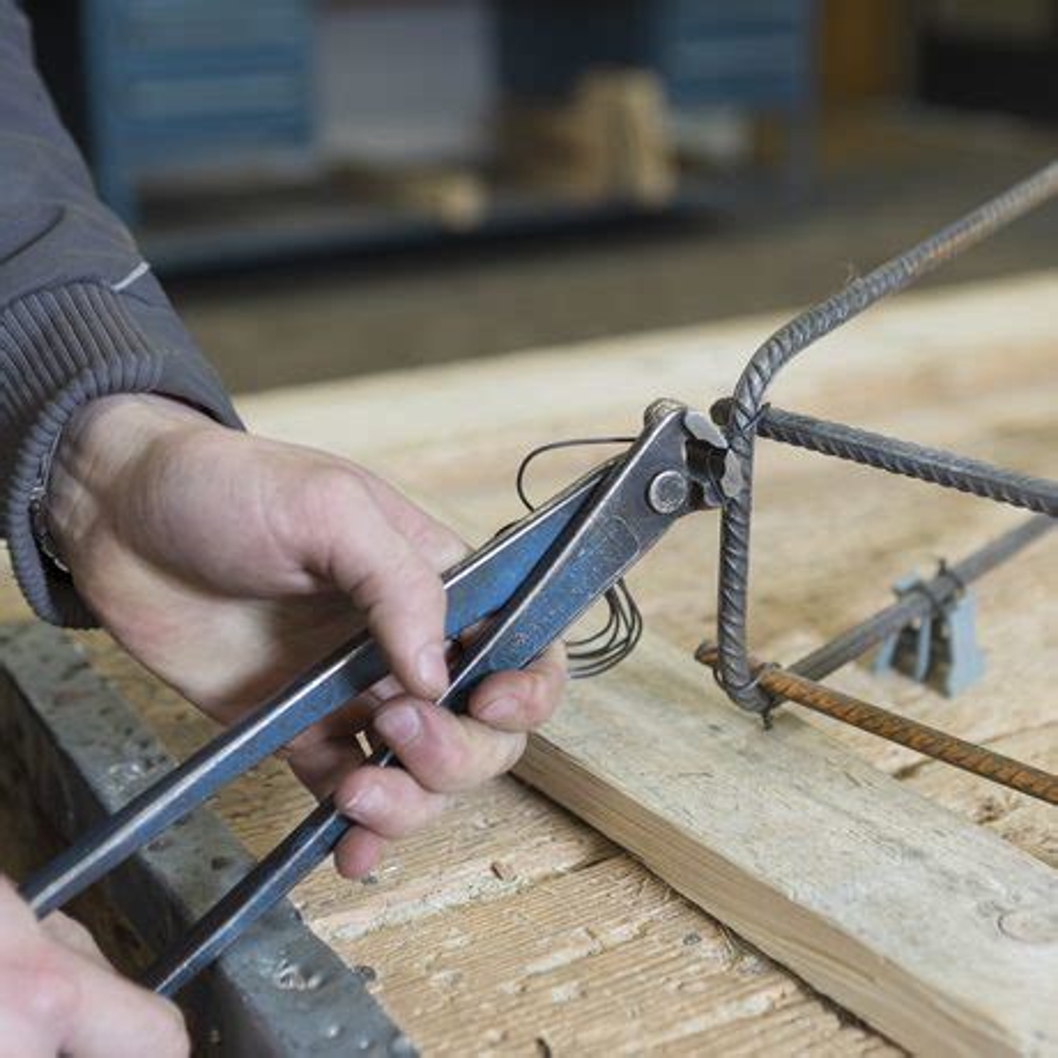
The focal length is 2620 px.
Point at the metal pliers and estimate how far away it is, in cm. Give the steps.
Location: (504, 635)
Opposite edges: (35, 911), (718, 428)
Size in the image = √((718 - 35)² + (911 - 428)²) = 837 px
Real size ≈ 22.5 cm
Depth = focal length × real size / size in the image = 2620 × 22.5 / 837 = 70.4 cm
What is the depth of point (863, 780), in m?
0.740
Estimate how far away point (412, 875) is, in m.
0.734
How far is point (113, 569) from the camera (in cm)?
76.9
